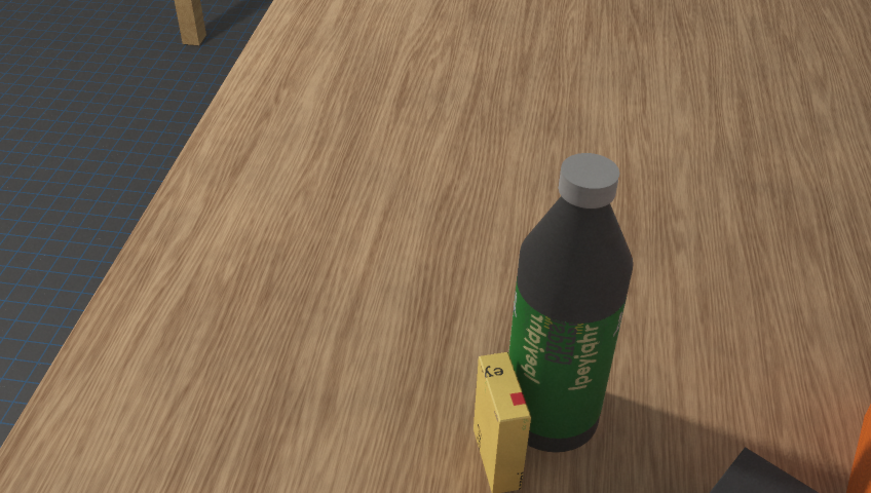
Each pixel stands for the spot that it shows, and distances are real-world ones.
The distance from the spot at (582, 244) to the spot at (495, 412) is 4.4 inches.
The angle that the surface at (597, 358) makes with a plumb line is 0 deg.
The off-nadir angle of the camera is 48 deg.
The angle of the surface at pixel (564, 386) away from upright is 0 deg.
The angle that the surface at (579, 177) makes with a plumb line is 90 deg.
